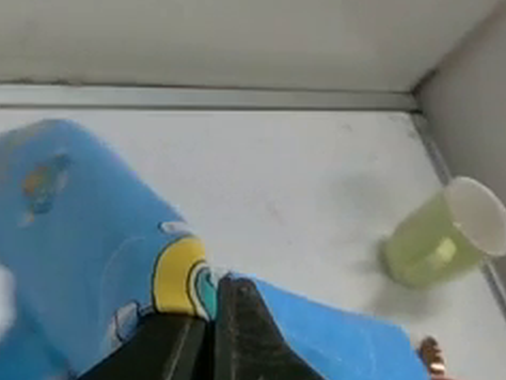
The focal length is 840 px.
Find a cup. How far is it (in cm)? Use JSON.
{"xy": [460, 229], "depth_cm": 76.0}
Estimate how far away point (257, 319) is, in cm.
11.7
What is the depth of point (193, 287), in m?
0.135
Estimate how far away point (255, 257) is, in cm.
77.2
